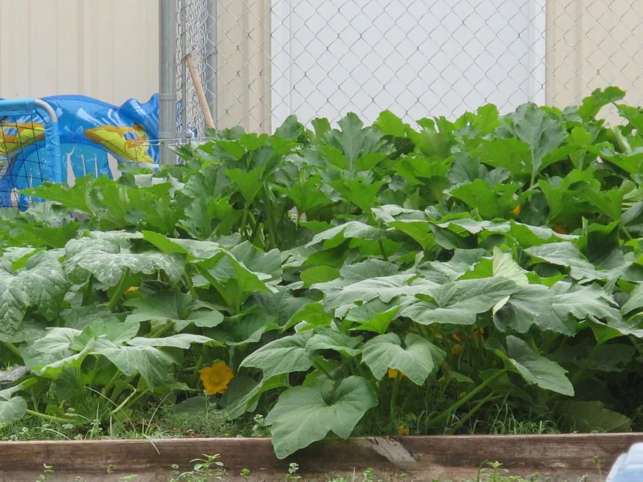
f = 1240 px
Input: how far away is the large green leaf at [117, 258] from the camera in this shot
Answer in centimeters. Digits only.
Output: 309.9
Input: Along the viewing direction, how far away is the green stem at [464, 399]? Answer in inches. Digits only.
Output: 114.2
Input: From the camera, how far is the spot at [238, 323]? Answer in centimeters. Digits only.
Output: 316.4
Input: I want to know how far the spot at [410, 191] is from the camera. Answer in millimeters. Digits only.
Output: 3574
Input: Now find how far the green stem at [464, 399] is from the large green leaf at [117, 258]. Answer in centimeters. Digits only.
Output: 92.6
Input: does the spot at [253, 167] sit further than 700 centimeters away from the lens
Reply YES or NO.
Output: NO
